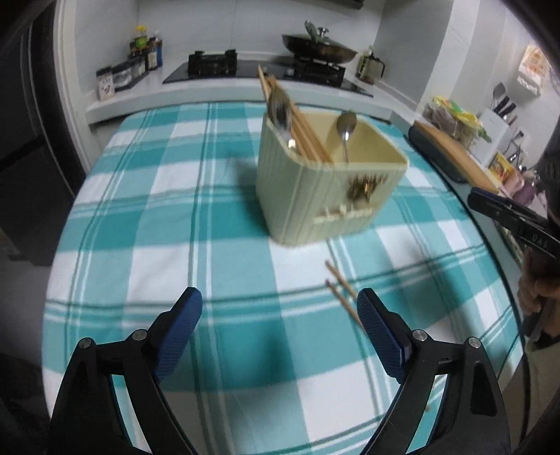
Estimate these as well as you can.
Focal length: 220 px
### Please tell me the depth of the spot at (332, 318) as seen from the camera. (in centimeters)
Roughly 22.1 cm

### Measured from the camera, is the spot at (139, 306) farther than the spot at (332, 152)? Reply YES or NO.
NO

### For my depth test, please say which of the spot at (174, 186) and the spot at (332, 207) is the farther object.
The spot at (174, 186)

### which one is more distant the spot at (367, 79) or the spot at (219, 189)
The spot at (367, 79)

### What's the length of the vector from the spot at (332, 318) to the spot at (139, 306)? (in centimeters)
Roughly 21.4 cm

